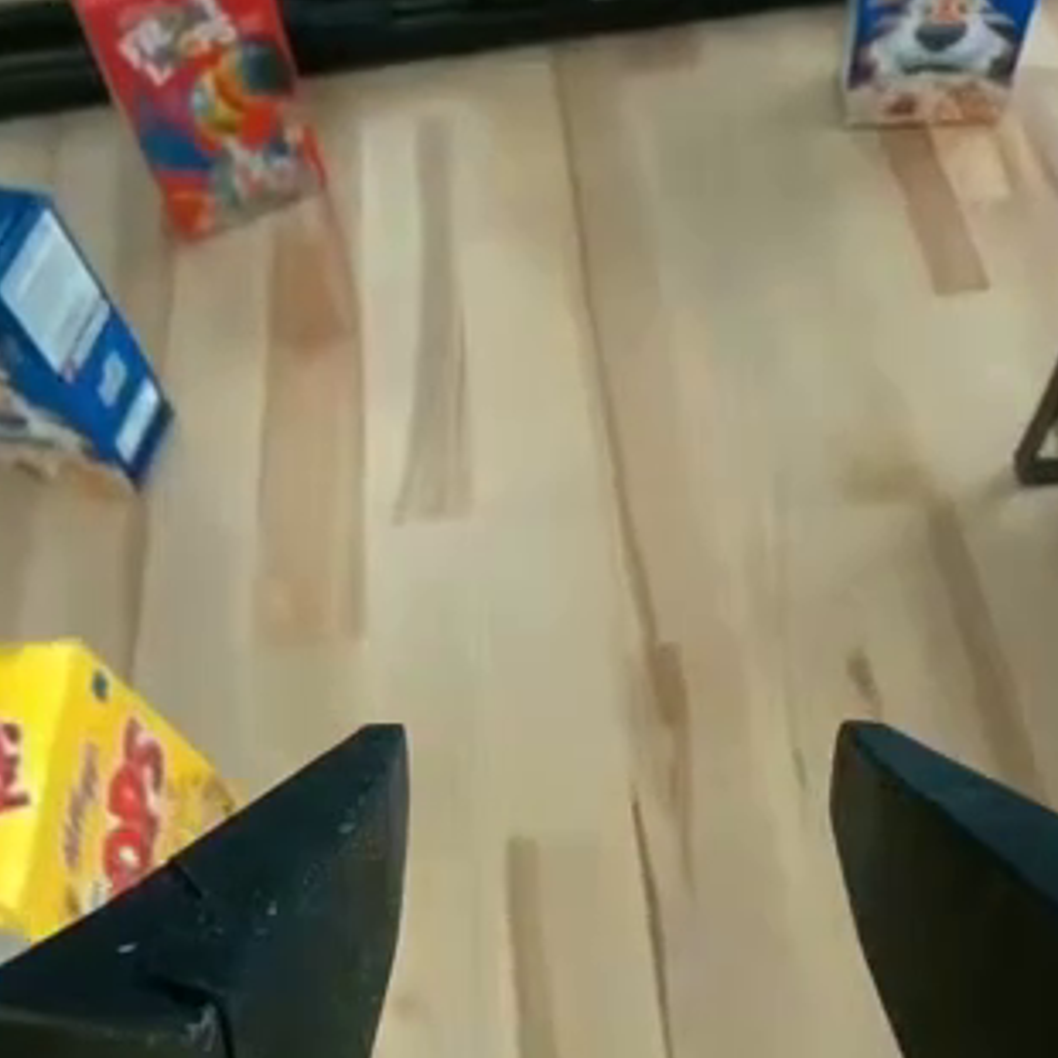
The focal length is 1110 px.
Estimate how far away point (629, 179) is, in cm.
51.1
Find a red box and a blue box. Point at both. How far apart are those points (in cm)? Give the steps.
Red box: at (189, 39), depth ≈ 44.0 cm
Blue box: at (933, 35), depth ≈ 46.7 cm
Gap in the image plane ≈ 30.7 cm
Depth gap = 46.7 - 44.0 = 2.7 cm
Total distance = √(gap in the image plane² + depth gap²) = √(30.7² + 2.7²) = 30.8 cm
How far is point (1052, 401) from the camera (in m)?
0.37
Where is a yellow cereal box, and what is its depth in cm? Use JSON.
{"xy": [52, 793], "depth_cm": 26.0}
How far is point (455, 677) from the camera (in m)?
0.39
